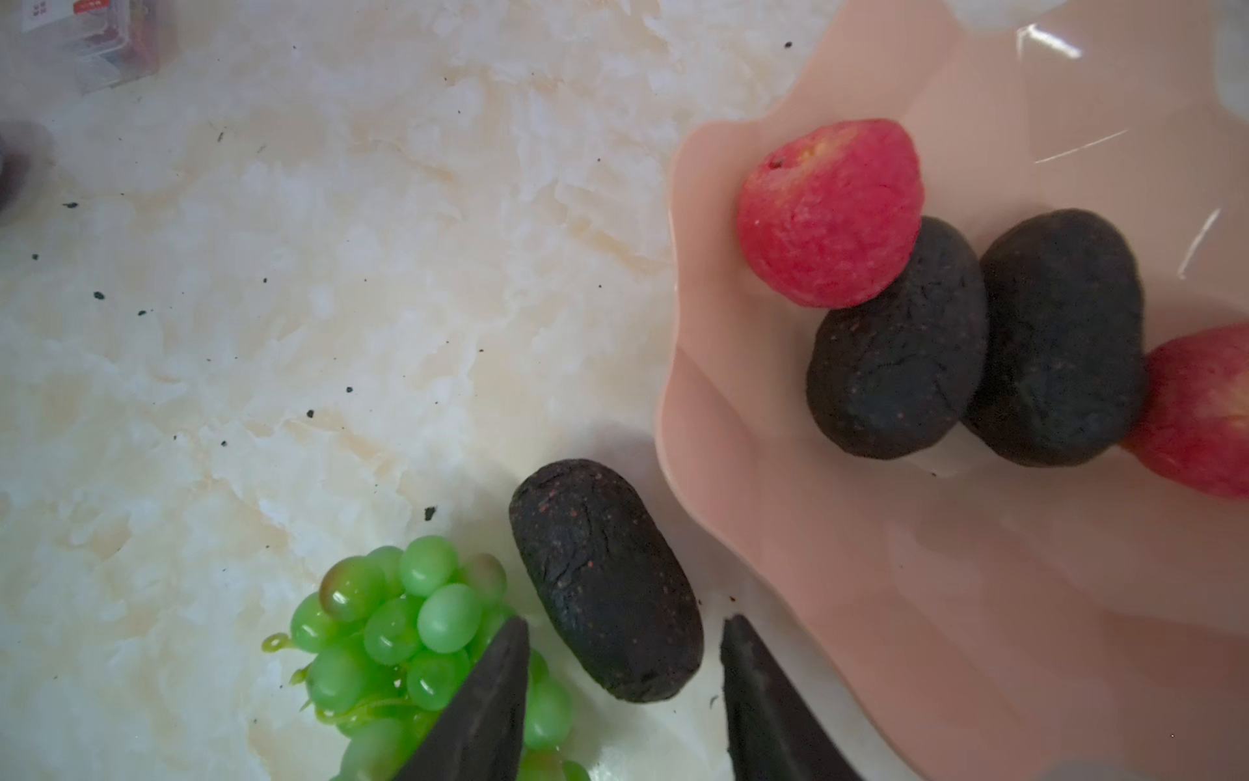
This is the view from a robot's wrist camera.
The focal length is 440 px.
In terms of the image's left and right, which way does the peach-pink scalloped fruit bowl at (1021, 608) go to reach the dark avocado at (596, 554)?
Left.
Robot gripper fingers open to 2 centimetres: is the dark avocado narrow enough to fit between them?
No.
